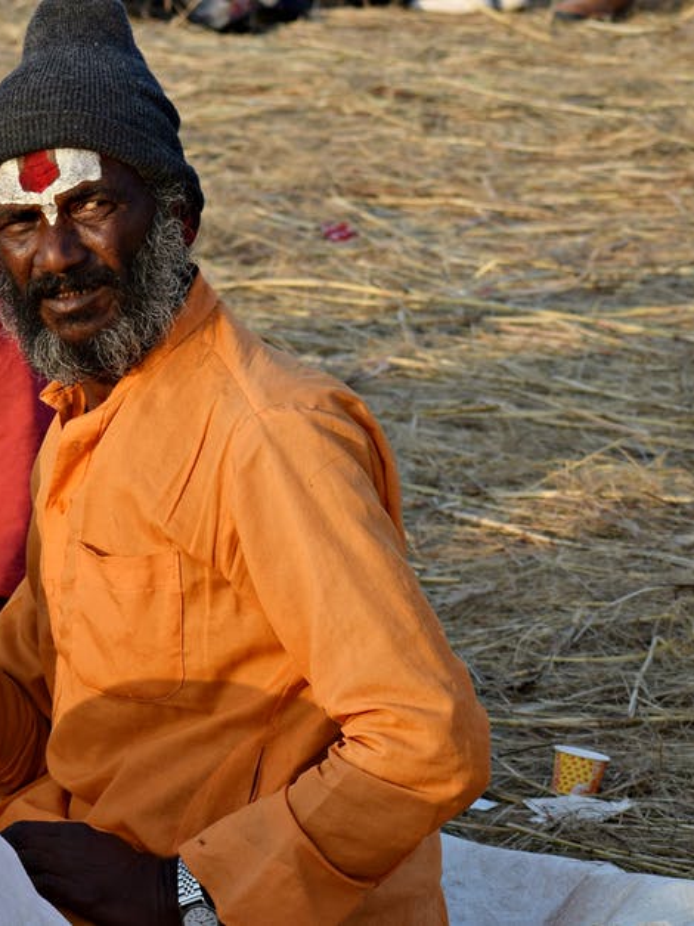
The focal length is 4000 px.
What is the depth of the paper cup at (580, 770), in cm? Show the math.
Edges: (552, 767), (608, 767)
Real size ≈ 11.5 cm
Size in pixels = 608 − 552 = 56 px
Distance from the camera = focal length × real size ÷ size in pixels = 4000 × 11.5 ÷ 56 = 821.4 cm
